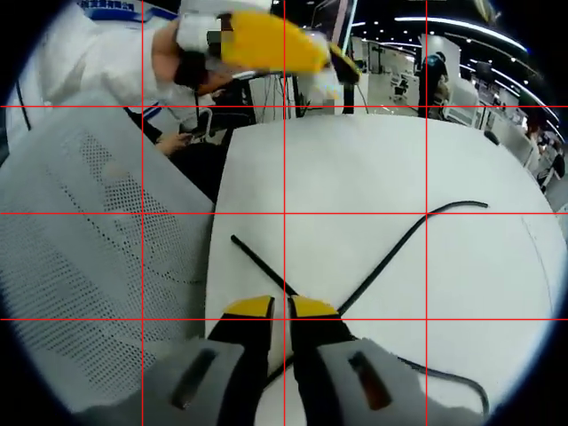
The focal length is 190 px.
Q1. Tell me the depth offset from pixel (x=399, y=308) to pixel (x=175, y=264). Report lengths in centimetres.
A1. 4.9

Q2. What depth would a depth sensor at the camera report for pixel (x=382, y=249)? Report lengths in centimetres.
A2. 16.7

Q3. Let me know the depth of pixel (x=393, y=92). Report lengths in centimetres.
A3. 309.9

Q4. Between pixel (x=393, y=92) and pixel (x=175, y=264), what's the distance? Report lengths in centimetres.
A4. 491.0

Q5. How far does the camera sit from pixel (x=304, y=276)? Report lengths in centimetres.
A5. 16.2

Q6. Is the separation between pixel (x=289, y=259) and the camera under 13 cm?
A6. nope

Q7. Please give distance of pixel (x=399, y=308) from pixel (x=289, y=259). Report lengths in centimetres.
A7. 11.5

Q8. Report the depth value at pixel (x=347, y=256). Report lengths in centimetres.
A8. 16.9

